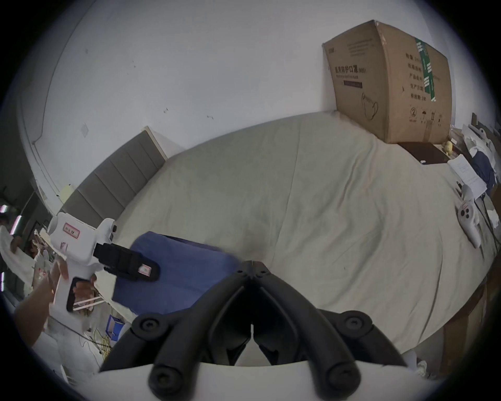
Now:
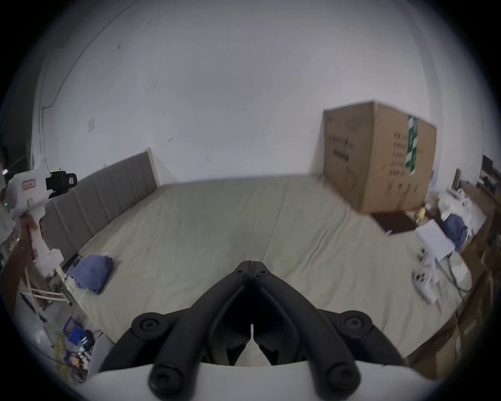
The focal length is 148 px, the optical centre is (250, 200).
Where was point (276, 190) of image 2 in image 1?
[289, 130]
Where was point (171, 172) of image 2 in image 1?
[175, 142]
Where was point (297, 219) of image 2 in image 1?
[319, 153]
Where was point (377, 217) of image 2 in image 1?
[406, 147]
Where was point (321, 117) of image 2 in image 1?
[322, 51]
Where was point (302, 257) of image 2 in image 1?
[335, 190]
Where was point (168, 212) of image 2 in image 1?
[178, 178]
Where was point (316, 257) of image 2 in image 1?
[352, 189]
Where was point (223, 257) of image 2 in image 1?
[241, 206]
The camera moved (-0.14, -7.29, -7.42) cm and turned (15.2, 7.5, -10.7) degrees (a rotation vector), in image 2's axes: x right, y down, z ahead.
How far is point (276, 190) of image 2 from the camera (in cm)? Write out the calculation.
Same point in image 1: (289, 130)
Lens distortion: too large to triangulate
Depth ≈ 87.2 cm
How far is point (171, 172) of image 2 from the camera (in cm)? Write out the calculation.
Same point in image 1: (175, 142)
Lens distortion: too large to triangulate
Depth ≈ 125.3 cm
